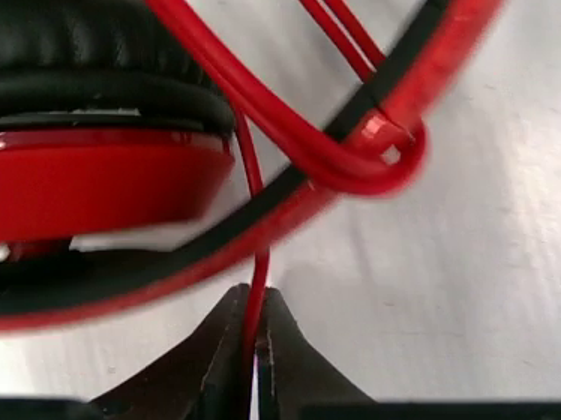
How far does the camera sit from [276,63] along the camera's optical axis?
0.548 ft

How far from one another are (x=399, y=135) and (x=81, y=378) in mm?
144

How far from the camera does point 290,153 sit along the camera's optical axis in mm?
82

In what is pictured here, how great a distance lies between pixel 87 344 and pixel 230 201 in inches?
2.59

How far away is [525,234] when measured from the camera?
0.15m

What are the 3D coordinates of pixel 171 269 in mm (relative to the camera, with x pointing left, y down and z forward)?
(19, 10, 102)

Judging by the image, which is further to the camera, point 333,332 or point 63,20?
point 333,332

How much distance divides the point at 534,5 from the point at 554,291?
72 millimetres

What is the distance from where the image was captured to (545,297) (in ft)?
0.48

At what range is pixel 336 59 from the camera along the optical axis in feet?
0.53

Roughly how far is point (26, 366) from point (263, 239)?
0.13 metres

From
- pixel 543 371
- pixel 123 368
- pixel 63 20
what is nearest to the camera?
pixel 63 20

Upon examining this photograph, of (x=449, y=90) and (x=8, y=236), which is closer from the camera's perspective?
(x=8, y=236)

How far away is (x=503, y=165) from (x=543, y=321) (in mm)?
41

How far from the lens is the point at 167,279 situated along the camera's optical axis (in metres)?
0.10

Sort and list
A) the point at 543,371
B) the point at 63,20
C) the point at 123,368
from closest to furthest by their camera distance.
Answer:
the point at 63,20 < the point at 543,371 < the point at 123,368

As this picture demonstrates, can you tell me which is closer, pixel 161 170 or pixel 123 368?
pixel 161 170

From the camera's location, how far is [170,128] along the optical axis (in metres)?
0.10

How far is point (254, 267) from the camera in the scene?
153 mm

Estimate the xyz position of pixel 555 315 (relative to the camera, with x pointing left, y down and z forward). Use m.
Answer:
(-0.069, 0.027, 0.146)

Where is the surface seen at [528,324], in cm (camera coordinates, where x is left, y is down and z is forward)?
(-6.3, 2.9, 14.8)

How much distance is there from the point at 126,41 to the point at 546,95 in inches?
4.18

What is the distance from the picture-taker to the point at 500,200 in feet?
0.49
